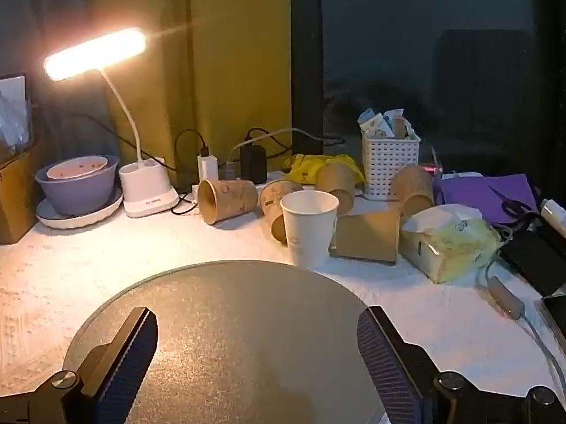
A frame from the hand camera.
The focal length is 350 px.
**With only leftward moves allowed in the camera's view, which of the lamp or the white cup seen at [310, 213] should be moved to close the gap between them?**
The white cup

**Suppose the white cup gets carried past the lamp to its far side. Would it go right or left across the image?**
Left

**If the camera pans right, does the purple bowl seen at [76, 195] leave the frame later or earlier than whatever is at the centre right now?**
Earlier

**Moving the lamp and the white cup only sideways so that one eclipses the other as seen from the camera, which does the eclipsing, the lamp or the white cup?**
The white cup

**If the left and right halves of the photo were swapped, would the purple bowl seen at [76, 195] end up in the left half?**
No

